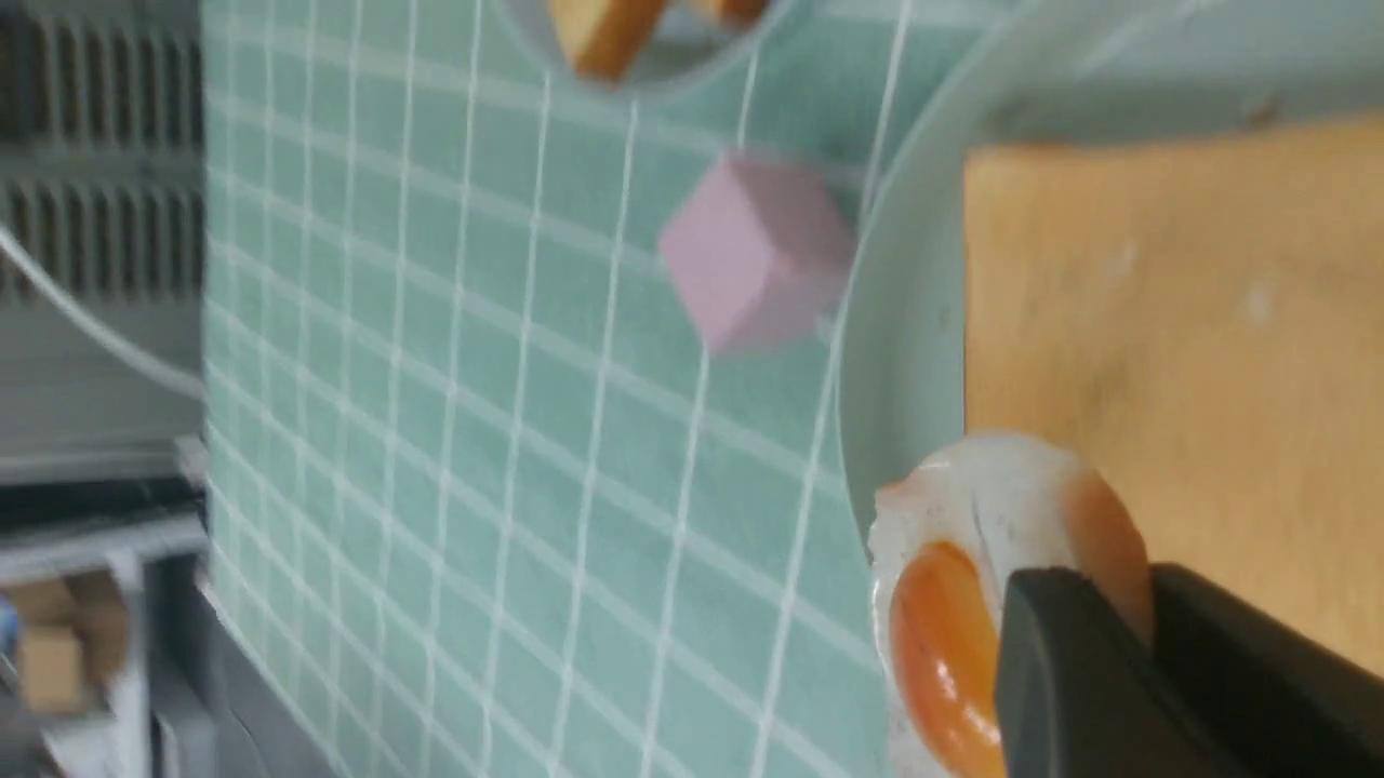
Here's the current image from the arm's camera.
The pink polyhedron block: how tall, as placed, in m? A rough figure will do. ~0.03 metres.
